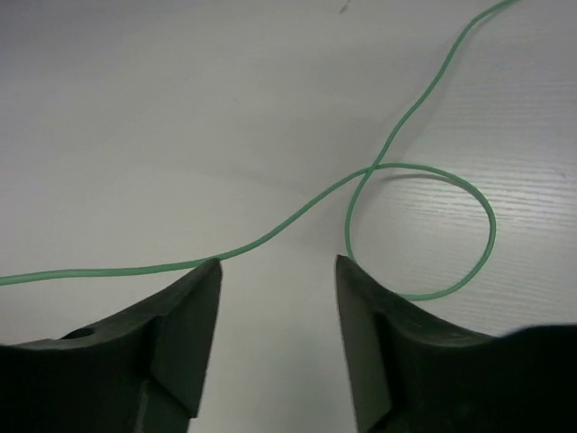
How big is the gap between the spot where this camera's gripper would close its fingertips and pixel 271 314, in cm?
14.8

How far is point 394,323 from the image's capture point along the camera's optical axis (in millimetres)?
79

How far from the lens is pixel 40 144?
1.362 ft

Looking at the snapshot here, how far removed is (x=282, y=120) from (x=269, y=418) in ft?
0.794

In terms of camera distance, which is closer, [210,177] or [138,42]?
[210,177]

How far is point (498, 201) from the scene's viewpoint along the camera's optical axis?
24.3cm

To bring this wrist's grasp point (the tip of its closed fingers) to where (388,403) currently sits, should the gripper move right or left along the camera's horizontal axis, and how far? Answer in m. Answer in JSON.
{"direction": "right", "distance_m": 0.025}

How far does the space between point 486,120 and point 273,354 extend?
236 millimetres

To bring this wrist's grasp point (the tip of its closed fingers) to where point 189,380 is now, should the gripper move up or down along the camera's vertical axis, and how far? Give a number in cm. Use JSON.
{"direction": "down", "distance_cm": 2.8}

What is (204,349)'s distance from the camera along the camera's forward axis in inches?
4.77

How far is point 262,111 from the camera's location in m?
0.318

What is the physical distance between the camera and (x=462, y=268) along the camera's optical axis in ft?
0.799

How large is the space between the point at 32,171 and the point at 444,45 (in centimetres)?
45.0

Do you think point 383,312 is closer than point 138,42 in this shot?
Yes

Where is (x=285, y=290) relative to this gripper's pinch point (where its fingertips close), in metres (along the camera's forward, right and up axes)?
(0.135, 0.001, -0.037)

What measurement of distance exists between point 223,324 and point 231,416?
0.236 ft

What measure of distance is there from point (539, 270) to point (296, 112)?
215 millimetres

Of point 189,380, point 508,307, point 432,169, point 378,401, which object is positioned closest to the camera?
point 378,401

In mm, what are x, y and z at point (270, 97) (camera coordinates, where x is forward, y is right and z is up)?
(317, -17, 108)

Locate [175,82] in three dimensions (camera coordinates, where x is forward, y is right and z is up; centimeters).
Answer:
(35.9, -11.6, 13.8)

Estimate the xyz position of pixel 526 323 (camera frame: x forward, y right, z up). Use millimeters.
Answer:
(226, 151, -67)

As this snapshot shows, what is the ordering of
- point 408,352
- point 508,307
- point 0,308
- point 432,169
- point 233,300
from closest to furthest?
1. point 408,352
2. point 508,307
3. point 432,169
4. point 233,300
5. point 0,308

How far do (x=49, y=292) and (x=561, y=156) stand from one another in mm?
472

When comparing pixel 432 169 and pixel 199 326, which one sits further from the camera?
pixel 432 169

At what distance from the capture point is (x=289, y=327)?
0.279 metres

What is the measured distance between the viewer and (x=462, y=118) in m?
0.259

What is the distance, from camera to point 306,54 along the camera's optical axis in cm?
31.2
